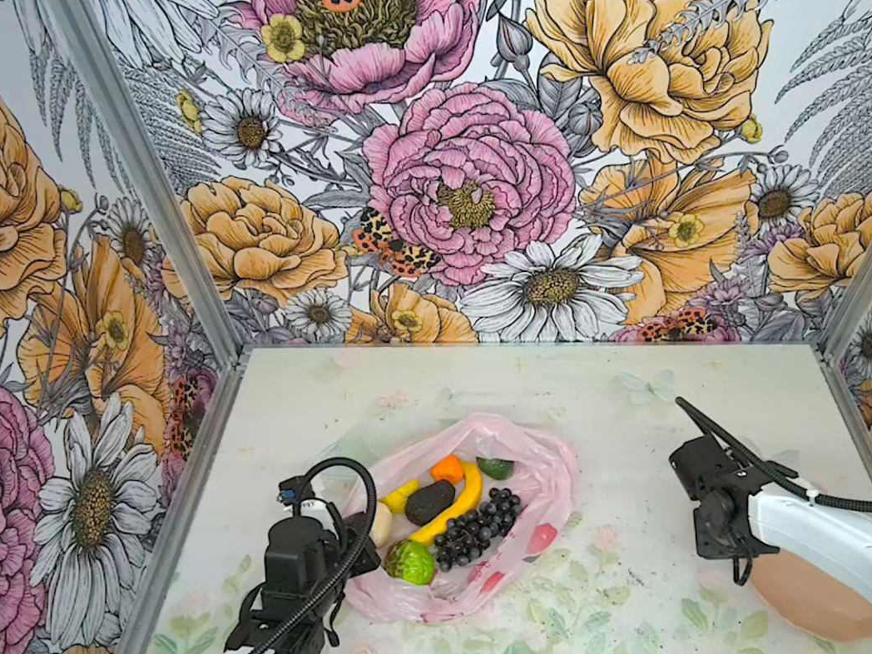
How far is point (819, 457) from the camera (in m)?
1.079
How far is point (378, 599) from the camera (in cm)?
84.7
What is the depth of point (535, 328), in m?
1.259
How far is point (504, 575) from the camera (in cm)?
87.5
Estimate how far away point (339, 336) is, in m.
1.268
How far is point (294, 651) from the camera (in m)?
0.615
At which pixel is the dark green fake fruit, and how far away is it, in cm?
(500, 469), 101.1 cm
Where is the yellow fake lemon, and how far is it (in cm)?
(396, 501), 96.4 cm
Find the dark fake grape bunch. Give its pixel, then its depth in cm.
(463, 539), 93.0 cm
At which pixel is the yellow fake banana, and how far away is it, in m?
(474, 480), 1.012 m
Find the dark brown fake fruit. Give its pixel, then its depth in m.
(427, 502), 0.965 m
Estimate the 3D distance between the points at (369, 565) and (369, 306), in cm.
58.7
